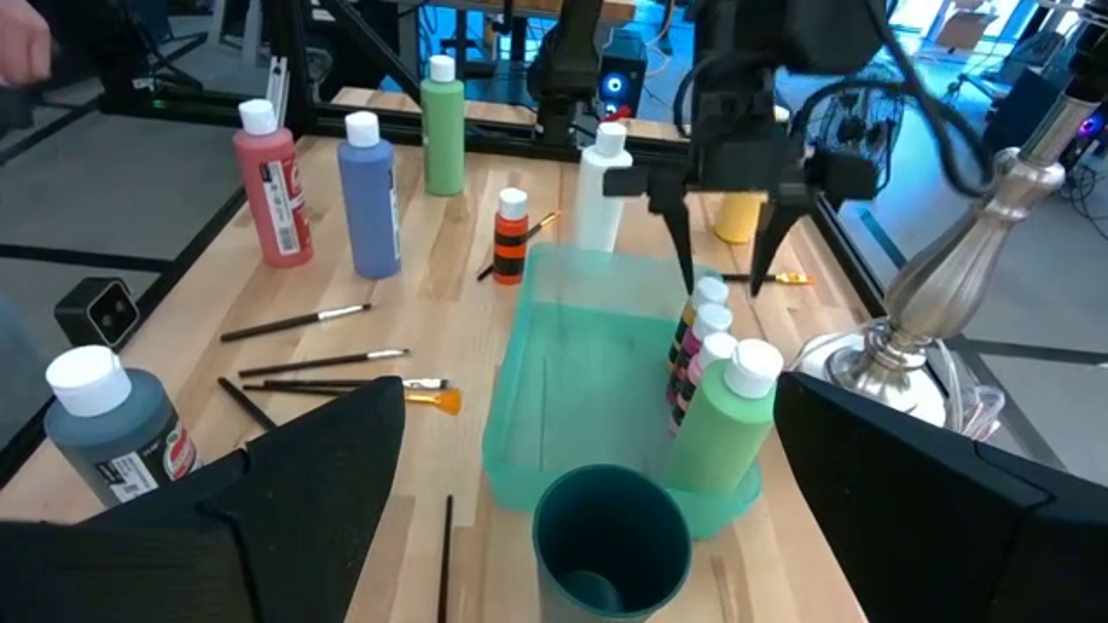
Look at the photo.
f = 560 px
Input: Looking from the camera, on which side of the dark green cup would you fail to find the green bottle at pixel 440,89, right or left?
Output: right
Input: Is the list [the green bottle at pixel 440,89, the dark green cup] already sorted by image x from smallest to largest, with x growing rightward?
Output: yes
Input: Pulling the red bottle at pixel 264,139 to centre it in the picture: is the trailing edge its left or right side?
Output: left
Input: Suppose someone rolled the red bottle at pixel 264,139 directly at the white bottle at pixel 598,210. Would it head toward the left or right of the photo?
Output: right
Input: Suppose the picture is drawn on a screen starting at its bottom row. Which shows up first, the red bottle at pixel 264,139 or the dark green cup?
Output: the dark green cup
